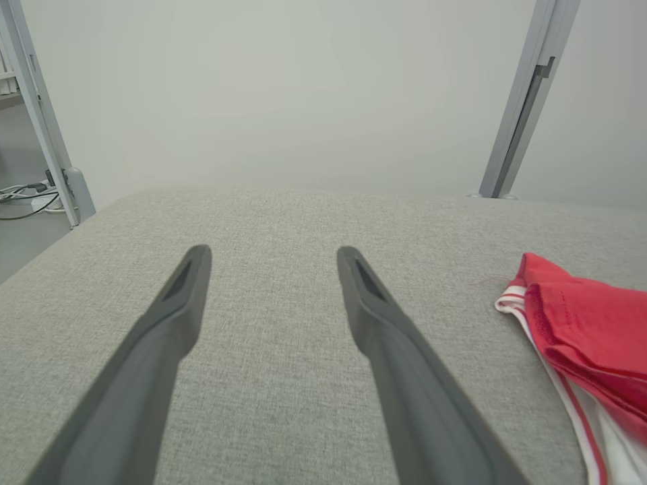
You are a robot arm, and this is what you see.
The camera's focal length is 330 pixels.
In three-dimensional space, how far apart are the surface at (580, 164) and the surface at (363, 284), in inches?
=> 31.6 inches
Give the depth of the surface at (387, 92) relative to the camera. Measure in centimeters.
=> 64.3 centimeters
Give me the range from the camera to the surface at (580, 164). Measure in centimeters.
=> 69.7 centimeters
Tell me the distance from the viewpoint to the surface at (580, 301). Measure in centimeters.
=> 22.0 centimeters
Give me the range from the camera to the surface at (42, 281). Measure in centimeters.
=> 26.7 centimeters
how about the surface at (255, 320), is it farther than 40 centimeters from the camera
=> no
